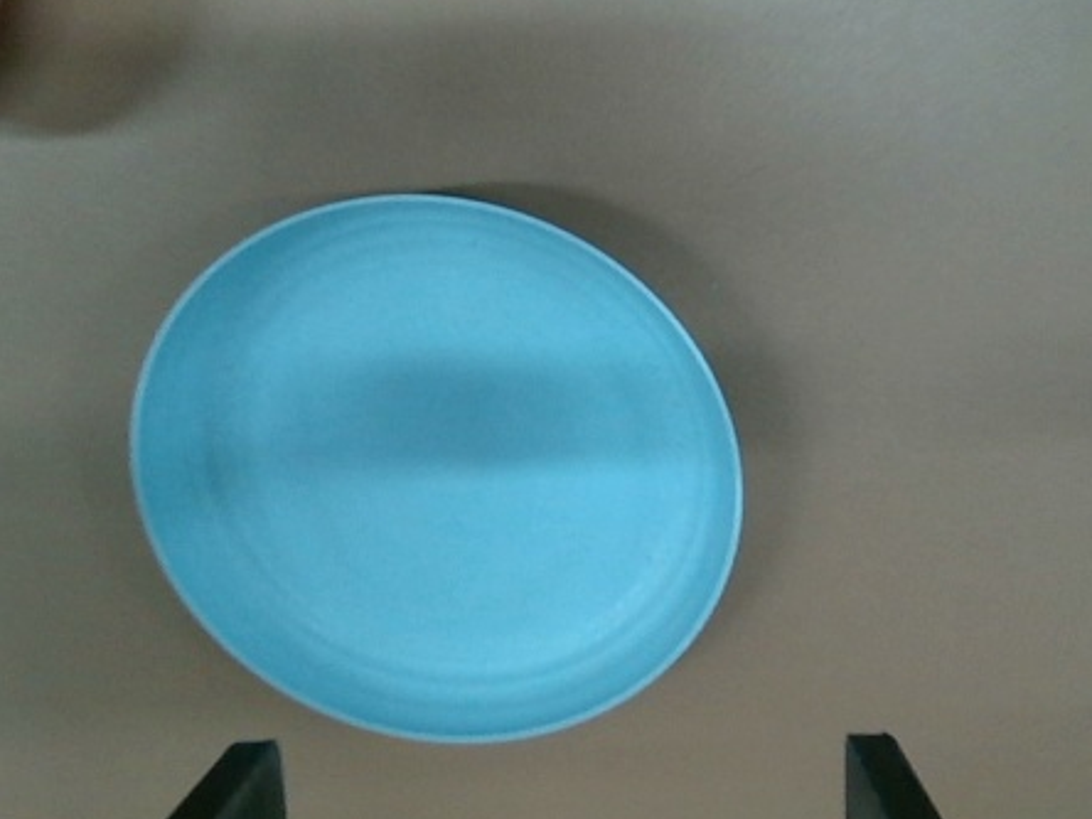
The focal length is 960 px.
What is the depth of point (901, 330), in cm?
30.8
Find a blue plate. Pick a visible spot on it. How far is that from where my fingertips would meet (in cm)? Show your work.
Where the fingertips would meet: pixel (568, 748), depth ≈ 16.4 cm
Blue plate: pixel (436, 453), depth ≈ 33.0 cm
Ahead = object depth − fingertip depth = 33.0 − 16.4 = 16.6 cm
Right of the fingertips ≈ -5.6 cm
Down from the fingertips ≈ -4.2 cm
Straight-line distance = √(ahead² + right² + down²) = √(16.6² + (-5.6)² + (-4.2)²) = 18.0 cm
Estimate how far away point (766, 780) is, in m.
0.380
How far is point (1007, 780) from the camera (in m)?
0.376
